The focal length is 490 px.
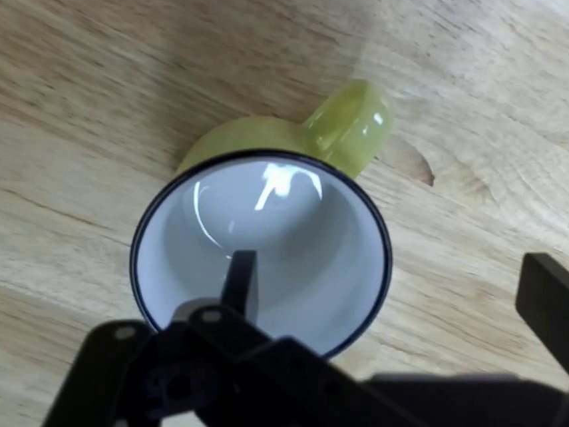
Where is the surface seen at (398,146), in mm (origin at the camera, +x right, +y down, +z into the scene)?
(60, -35, 256)

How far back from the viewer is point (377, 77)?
24.1 cm

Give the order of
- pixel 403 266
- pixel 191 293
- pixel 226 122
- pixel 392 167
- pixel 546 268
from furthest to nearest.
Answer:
pixel 403 266 → pixel 392 167 → pixel 226 122 → pixel 191 293 → pixel 546 268

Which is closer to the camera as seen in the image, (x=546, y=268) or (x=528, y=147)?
(x=546, y=268)

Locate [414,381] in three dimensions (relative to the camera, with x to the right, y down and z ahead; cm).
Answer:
(2.6, 3.3, 9.6)

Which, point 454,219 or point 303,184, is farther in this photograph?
point 454,219

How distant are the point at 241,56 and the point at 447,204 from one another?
0.450 ft

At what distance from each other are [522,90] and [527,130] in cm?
2.2

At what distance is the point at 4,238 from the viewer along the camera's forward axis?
26.0 centimetres

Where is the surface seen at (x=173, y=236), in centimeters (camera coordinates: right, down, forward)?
(-4.9, 1.0, 21.9)

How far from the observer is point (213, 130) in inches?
9.32

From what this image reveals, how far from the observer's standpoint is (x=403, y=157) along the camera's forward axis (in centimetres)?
25.8

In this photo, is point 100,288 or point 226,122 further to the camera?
point 100,288

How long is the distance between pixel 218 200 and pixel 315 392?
0.18m

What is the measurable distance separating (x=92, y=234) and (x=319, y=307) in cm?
13.0

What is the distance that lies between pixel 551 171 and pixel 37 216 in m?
0.28

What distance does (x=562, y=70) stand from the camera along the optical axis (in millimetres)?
245

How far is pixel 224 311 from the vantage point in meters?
0.12

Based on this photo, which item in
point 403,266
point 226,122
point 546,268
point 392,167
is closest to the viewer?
point 546,268

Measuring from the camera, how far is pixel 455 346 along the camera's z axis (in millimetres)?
311

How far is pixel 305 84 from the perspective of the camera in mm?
240

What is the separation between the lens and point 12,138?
241 millimetres

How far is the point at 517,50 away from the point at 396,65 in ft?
0.20
